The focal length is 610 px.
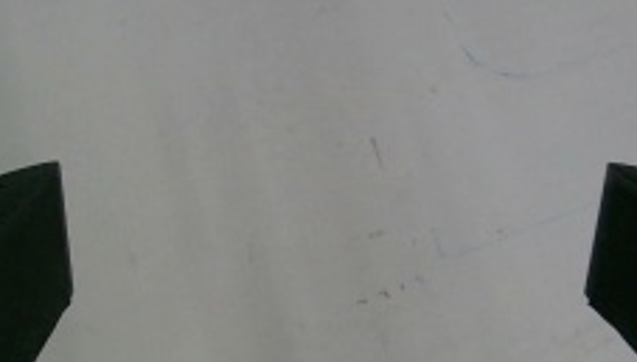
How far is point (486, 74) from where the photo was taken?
0.32m

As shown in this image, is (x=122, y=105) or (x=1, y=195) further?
(x=122, y=105)

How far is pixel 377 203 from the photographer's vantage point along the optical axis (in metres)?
0.29

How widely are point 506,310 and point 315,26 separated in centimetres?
16.4

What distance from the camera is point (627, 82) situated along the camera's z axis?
33.5 centimetres

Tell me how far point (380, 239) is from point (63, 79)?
165mm

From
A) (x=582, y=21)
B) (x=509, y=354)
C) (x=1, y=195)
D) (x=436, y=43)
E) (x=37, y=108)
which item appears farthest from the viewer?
(x=582, y=21)

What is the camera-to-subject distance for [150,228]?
0.27m

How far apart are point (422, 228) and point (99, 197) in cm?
15.0

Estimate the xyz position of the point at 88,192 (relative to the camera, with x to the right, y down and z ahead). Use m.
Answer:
(-0.103, 0.005, 0.266)

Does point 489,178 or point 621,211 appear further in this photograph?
point 489,178

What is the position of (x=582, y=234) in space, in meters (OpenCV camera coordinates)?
(0.129, 0.026, 0.312)

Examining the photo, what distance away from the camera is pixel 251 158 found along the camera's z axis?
0.932ft

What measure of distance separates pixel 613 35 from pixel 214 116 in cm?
22.1

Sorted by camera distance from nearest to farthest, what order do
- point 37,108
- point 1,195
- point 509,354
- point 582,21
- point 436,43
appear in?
point 1,195
point 37,108
point 509,354
point 436,43
point 582,21

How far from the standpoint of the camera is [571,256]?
0.31 meters

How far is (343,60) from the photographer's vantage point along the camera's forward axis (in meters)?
0.30

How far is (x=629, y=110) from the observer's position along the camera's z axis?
1.089 ft

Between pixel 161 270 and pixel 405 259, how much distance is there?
0.368ft

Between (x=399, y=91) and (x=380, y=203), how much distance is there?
2.29 inches

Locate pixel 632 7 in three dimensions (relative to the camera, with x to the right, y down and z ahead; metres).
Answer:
(0.173, -0.096, 0.346)

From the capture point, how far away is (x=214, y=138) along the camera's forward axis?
28.2 centimetres
